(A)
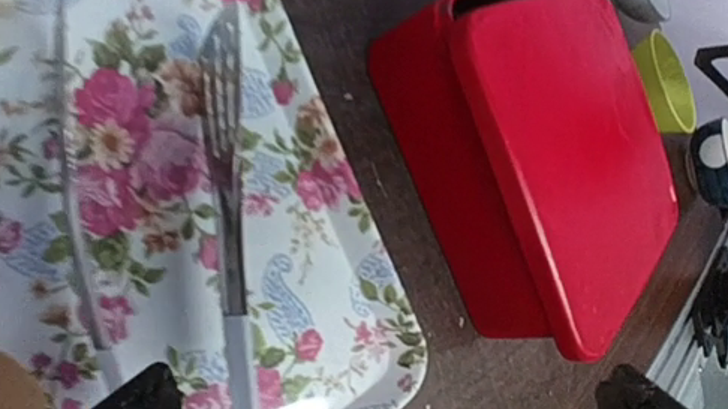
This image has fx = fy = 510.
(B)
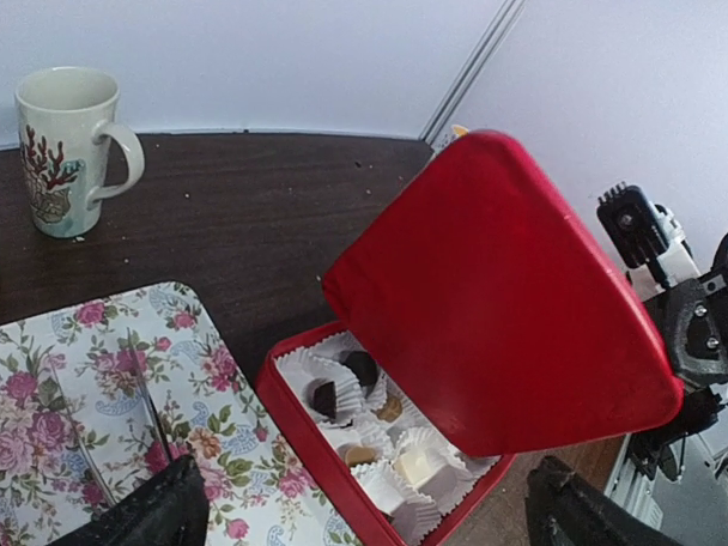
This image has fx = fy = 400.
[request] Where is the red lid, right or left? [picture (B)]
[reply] right
